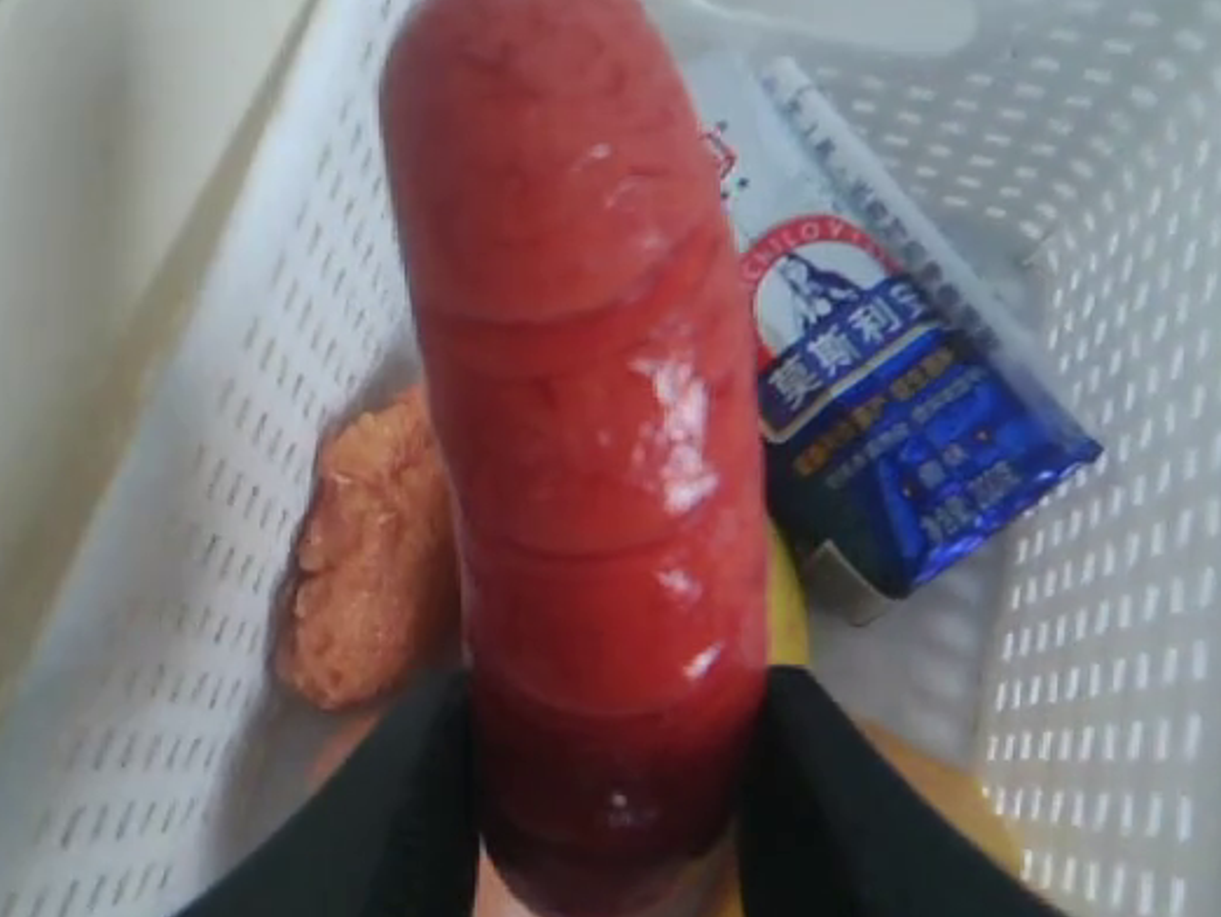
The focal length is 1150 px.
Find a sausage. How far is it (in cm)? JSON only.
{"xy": [588, 433], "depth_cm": 8.4}
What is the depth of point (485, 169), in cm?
8.0
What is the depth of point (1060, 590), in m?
0.203
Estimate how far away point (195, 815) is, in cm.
19.2
